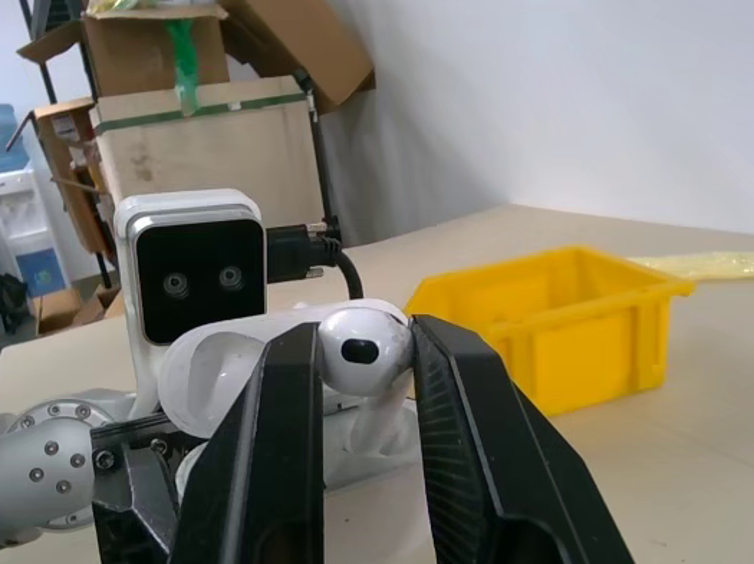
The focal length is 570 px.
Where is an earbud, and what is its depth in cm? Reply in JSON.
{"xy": [365, 345], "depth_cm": 9.7}
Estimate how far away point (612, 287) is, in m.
0.45
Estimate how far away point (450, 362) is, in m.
0.08
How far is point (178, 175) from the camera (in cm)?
101.4
